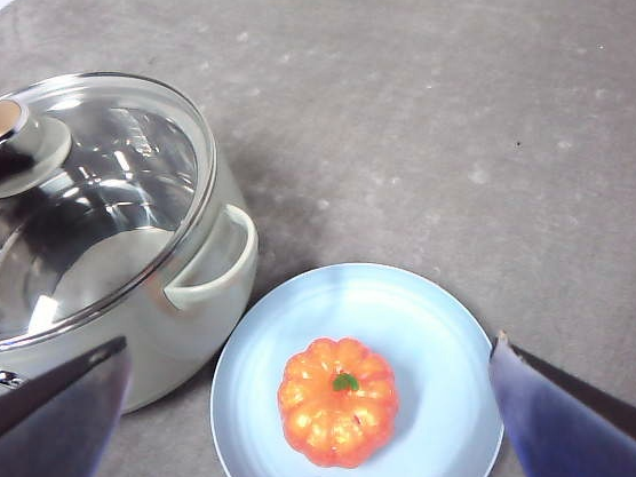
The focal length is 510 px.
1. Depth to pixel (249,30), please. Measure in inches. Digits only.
26.1
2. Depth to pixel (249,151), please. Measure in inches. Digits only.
21.0
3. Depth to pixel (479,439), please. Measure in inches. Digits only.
13.1
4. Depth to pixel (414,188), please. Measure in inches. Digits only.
18.8
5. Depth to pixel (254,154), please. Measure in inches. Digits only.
20.8
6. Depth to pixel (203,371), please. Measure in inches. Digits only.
15.6
